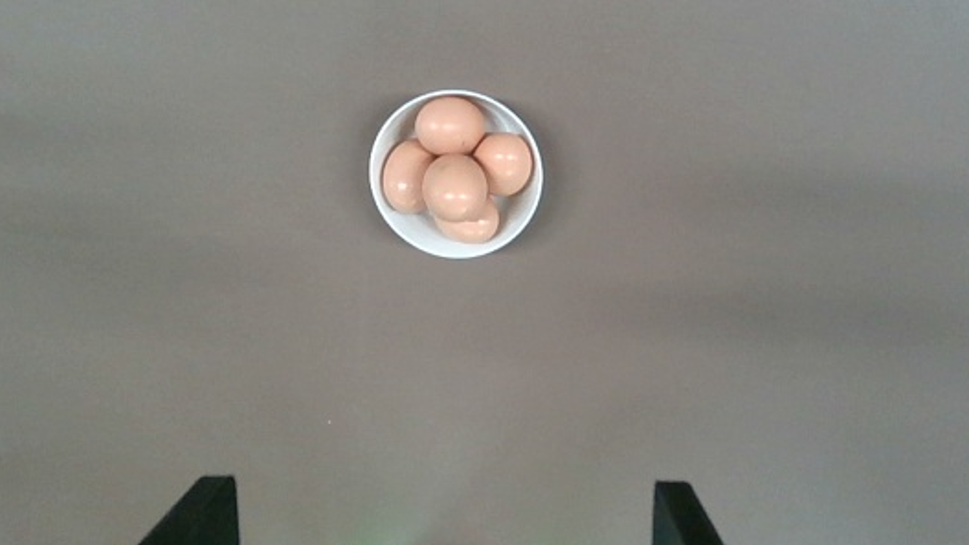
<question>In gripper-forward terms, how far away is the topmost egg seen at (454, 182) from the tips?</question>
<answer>30.3 cm</answer>
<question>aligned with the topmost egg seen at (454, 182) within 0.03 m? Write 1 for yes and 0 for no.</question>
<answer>0</answer>
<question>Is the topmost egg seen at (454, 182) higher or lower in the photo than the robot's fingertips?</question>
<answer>higher</answer>
